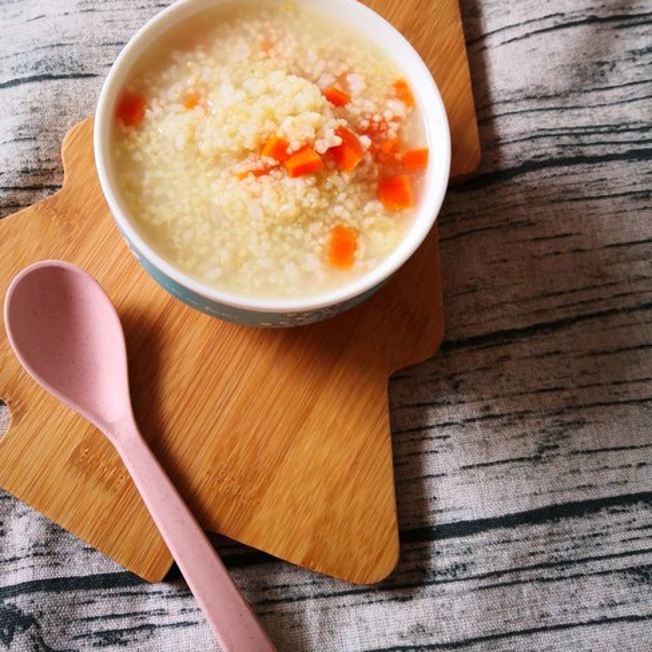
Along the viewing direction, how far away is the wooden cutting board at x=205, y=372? 44.8 centimetres
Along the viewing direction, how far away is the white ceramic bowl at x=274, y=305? 39.8 centimetres
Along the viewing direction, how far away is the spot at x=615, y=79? 49.9 centimetres
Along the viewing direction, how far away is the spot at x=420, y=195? 42.5 centimetres
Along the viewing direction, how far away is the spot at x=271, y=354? 45.0 centimetres
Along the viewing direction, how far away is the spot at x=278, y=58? 43.6 centimetres
